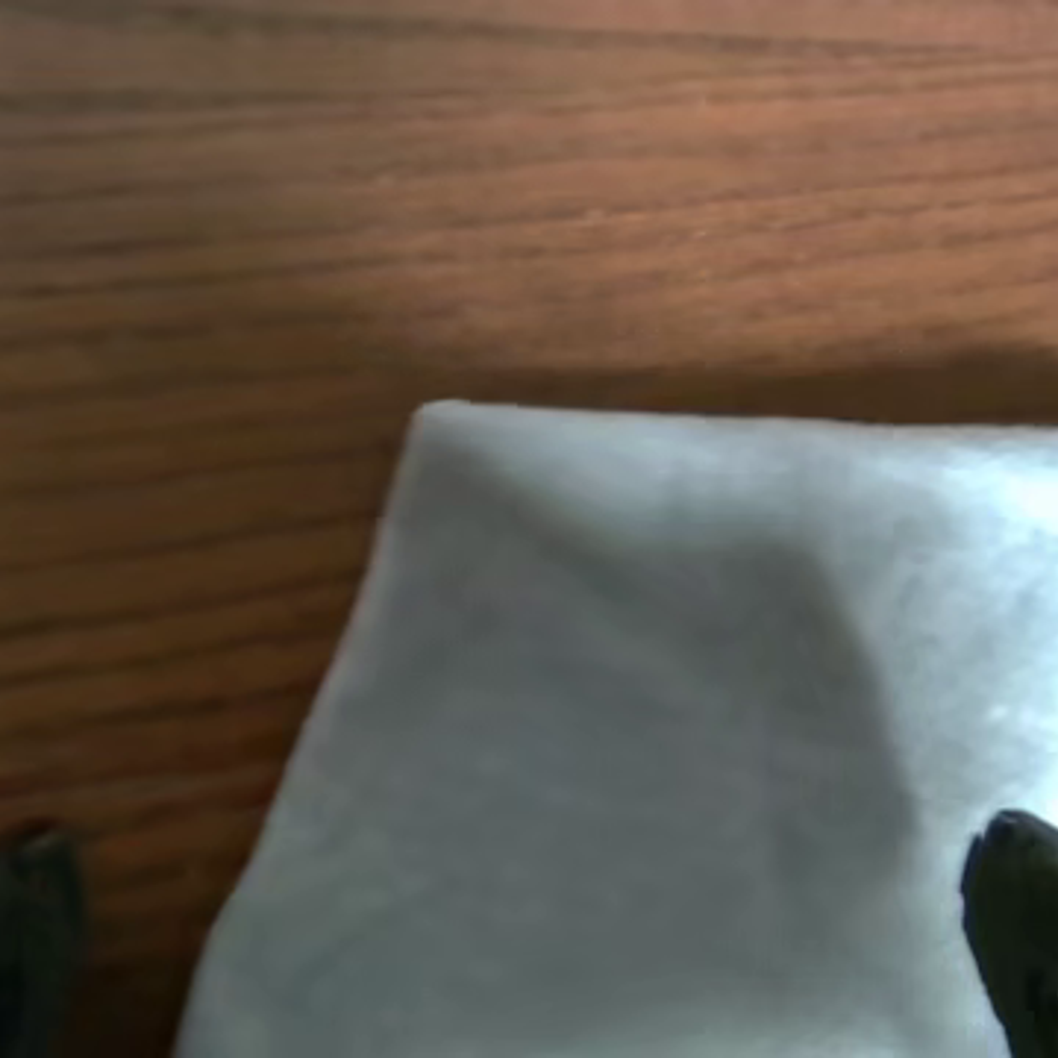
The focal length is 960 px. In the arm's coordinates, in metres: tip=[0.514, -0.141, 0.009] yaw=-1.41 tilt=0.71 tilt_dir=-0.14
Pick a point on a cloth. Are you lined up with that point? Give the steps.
Cloth: at (742, 645)
Going straight down, the gripper lands at: (481, 851)
Gap right in the picture ~ 0.031 m
Gap up in the picture ~ 0.024 m
Picture right, in the arm's axes = (cos(yaw), sin(yaw)) = (cos(-1.41), sin(-1.41)) = (0.160, -0.987)
Picture up, in the arm's axes = (-sin(yaw), cos(yaw)) = (0.987, 0.160)
Move = gap right * picture right + gap up * picture up = 0.031 * (0.160, -0.987) + 0.024 * (0.987, 0.160) = (0.029, -0.027) m
New position = tip + move = (0.514, -0.141) + (0.029, -0.027) = (0.543, -0.168) m
Distance to move = sqrt(0.029**2 + (-0.027)**2) = 0.040 m
Lined up (within 0.02 m)? 0.040 >= 0.02, so no
